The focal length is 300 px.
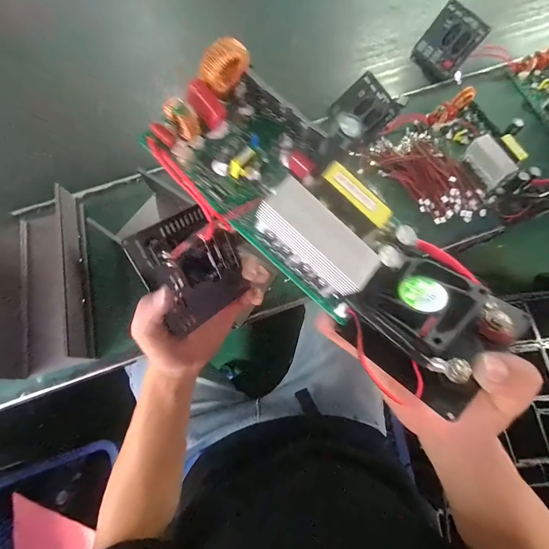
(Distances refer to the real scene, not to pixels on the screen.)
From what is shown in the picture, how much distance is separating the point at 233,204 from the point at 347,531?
0.459 metres

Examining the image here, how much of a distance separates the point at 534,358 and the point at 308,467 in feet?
1.732

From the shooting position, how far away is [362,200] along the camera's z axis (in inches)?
6.74

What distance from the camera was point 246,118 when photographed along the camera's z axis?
0.221 metres

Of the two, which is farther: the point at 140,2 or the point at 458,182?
the point at 140,2

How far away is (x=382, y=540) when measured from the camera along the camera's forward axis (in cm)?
38.2

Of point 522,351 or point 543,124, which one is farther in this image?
point 522,351

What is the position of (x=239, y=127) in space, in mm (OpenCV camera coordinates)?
(-25, -107, 218)

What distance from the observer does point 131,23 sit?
3.405 feet

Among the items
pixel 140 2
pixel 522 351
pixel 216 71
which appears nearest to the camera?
pixel 216 71

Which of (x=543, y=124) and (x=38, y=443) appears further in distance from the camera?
(x=38, y=443)

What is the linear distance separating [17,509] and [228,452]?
2.070 ft

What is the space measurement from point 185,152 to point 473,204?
0.441 meters

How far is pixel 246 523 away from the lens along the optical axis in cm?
41.7

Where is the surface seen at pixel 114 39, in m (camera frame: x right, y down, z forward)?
(-0.571, -0.838, 1.067)

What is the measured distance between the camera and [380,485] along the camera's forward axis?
16.65 inches

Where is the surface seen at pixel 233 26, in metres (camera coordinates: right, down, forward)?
(-0.162, -0.978, 1.179)

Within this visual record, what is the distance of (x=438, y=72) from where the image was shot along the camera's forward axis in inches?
21.69

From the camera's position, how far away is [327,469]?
18.04 inches

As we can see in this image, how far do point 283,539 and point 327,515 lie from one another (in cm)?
6.6

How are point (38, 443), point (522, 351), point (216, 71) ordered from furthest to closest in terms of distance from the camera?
point (38, 443) → point (522, 351) → point (216, 71)

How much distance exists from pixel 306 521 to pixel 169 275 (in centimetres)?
41.0

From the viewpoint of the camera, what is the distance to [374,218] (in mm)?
172
